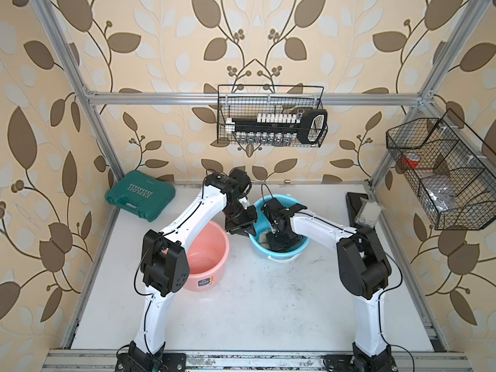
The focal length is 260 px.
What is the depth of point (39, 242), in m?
0.741
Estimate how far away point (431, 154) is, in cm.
86.9
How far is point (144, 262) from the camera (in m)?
0.570
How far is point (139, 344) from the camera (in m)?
0.641
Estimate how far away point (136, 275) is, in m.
0.491
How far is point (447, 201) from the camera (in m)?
0.726
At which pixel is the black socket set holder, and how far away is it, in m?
(263, 128), 0.857 m
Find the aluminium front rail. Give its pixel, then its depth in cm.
(59, 369), 76.1 cm
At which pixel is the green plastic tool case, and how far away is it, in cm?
(146, 194), 111.6 cm
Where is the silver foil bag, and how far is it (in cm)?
(443, 197), 73.5 cm
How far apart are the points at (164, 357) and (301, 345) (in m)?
0.410
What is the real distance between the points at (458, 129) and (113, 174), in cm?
129.6
